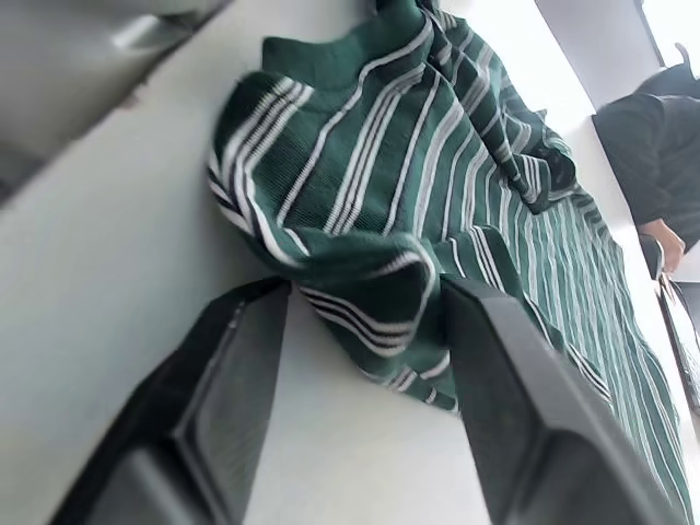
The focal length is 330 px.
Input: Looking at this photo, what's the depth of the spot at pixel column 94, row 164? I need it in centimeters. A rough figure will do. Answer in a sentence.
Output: That's 8 cm.
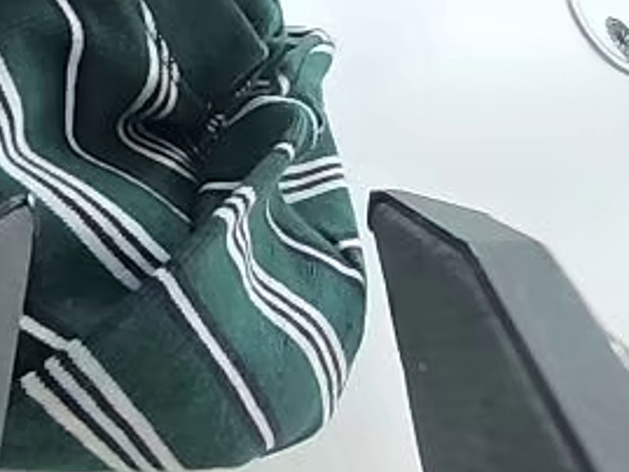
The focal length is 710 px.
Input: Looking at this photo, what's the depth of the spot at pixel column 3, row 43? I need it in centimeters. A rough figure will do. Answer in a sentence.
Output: That's 10 cm.
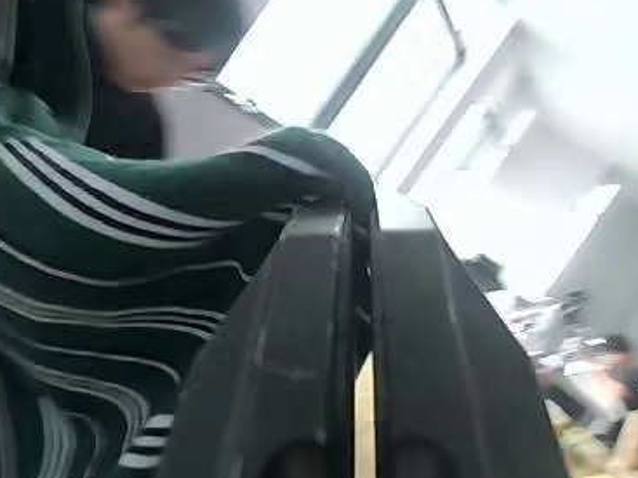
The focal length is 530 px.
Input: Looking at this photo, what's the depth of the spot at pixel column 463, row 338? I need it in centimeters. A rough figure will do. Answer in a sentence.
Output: That's 6 cm.
